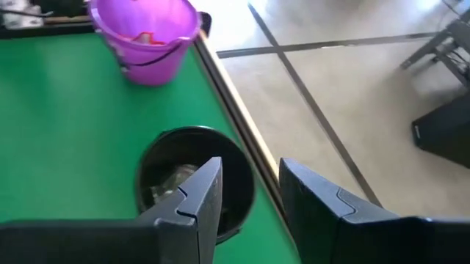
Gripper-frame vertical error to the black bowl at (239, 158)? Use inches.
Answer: Down by 3.9 in
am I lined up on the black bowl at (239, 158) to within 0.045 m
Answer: No
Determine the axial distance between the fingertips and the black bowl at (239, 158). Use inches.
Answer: About 8.0 in
